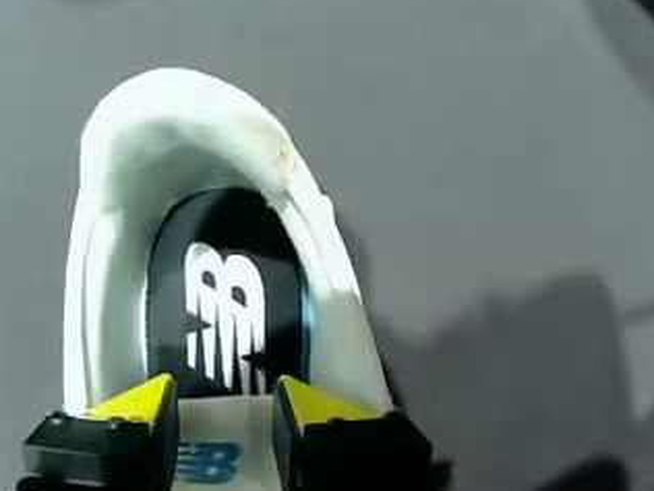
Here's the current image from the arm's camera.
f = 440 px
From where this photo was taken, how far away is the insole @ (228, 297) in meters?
Approximately 0.15 m
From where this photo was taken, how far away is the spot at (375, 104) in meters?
Approximately 0.21 m
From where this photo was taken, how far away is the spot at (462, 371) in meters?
Approximately 0.19 m
